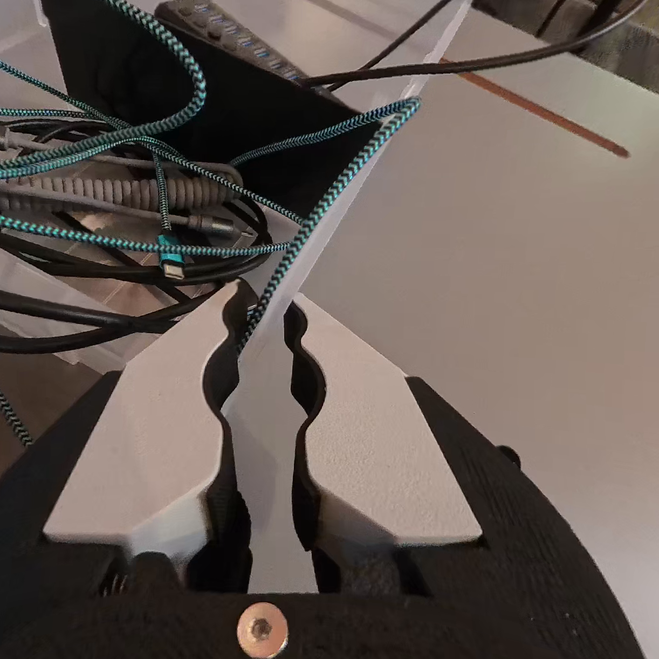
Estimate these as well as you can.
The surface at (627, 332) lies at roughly 30.9 centimetres from the camera.
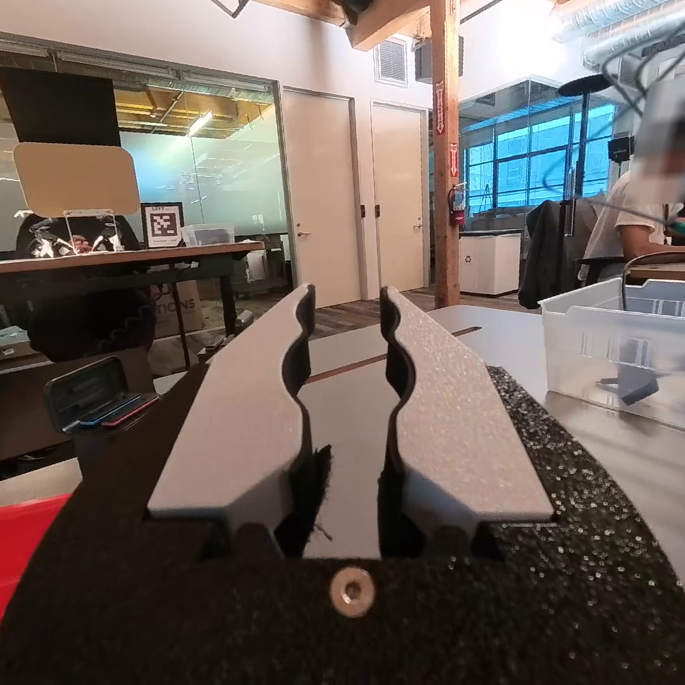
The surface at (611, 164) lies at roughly 347.3 centimetres from the camera.
